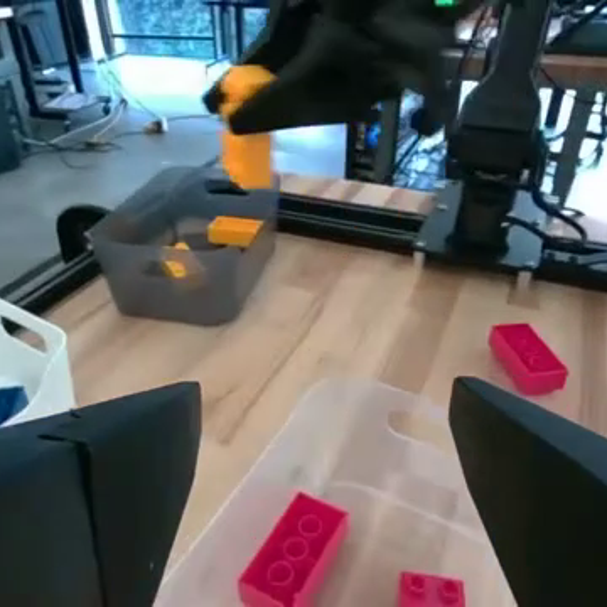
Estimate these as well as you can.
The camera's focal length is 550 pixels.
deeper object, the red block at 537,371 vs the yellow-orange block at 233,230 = yellow-orange block
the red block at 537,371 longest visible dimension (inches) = 2.8
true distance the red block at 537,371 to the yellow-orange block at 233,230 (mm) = 341
